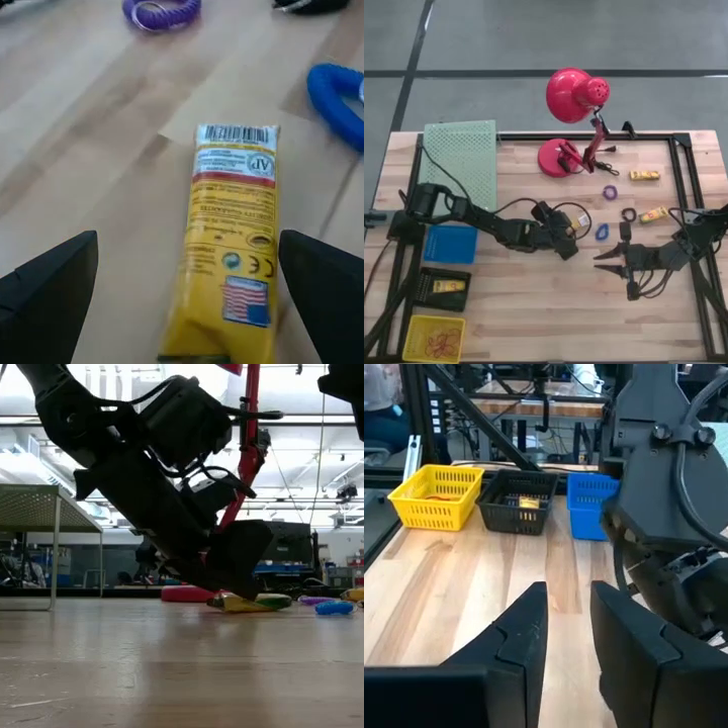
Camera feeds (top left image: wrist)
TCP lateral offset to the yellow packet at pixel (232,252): right: 0.5 inches
